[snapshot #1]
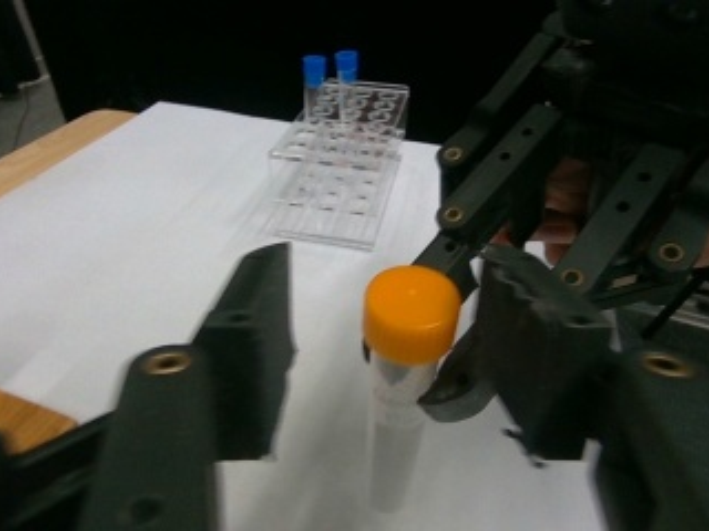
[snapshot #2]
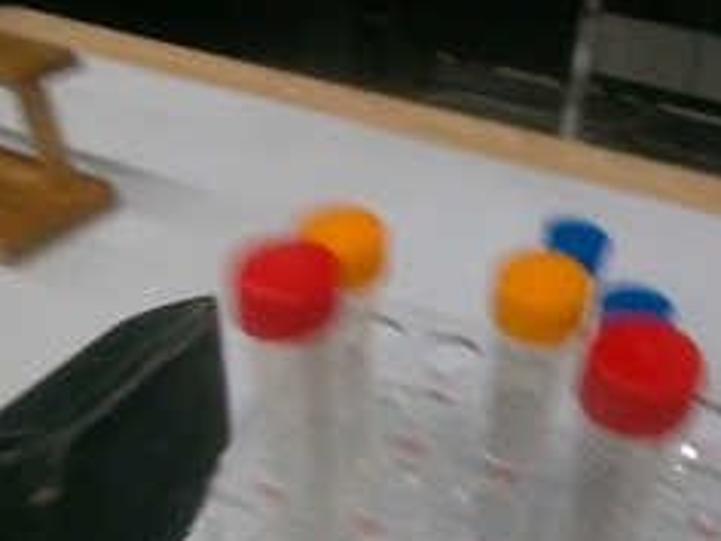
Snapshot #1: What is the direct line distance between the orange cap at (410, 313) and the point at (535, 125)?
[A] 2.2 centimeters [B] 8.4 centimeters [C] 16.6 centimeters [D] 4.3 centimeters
[B]
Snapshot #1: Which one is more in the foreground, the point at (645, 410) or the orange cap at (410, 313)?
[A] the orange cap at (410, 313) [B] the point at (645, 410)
[B]
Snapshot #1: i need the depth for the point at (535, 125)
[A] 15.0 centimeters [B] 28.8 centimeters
[A]
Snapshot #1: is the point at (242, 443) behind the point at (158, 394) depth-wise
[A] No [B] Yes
[B]
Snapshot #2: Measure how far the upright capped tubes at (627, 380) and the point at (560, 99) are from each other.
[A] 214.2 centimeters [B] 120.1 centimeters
[A]
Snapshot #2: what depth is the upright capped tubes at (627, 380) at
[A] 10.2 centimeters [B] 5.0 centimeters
[A]
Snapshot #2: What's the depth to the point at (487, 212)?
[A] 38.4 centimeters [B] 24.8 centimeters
[A]
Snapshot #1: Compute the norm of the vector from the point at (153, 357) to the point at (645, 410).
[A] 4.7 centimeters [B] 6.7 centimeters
[B]
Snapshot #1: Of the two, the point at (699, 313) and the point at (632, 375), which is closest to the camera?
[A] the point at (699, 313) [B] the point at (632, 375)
[B]
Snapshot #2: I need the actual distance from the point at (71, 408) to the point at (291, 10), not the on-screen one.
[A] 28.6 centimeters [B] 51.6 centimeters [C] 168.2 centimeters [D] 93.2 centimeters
[C]
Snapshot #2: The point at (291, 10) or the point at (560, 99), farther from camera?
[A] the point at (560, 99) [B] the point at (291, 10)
[A]
